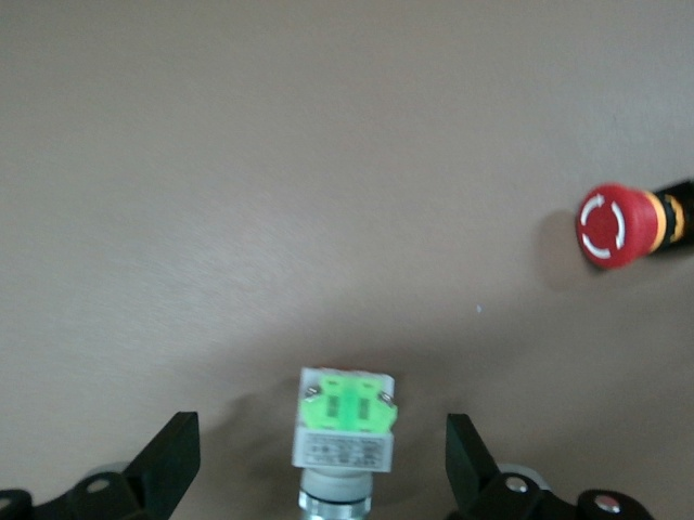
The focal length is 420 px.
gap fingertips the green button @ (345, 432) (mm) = 9
